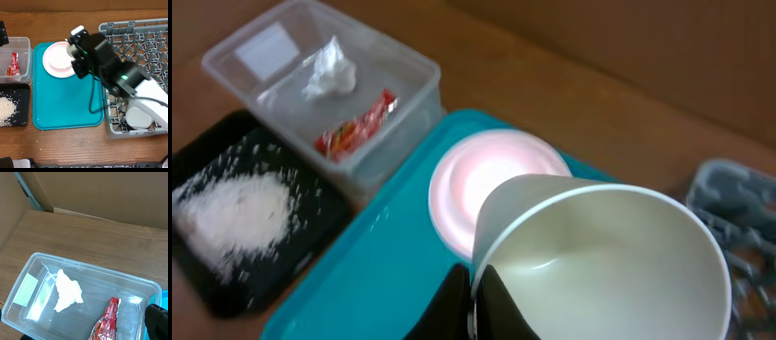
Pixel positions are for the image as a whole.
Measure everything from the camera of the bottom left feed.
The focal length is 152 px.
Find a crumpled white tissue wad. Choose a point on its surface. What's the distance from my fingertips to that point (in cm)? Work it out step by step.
Where the fingertips would meet: at (72, 310), depth ≈ 9.5 cm
Crumpled white tissue wad: at (67, 294), depth ≈ 38.8 cm
Ahead = object depth − fingertip depth = 38.8 − 9.5 = 29.3 cm
Right of the fingertips ≈ -1.5 cm
Down from the fingertips ≈ 6.3 cm
Straight-line distance = √(ahead² + right² + down²) = √(29.3² + (-1.5)² + 6.3²) = 30.0 cm
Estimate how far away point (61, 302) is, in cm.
38.2
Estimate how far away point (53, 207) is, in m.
0.672
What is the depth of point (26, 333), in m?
0.320
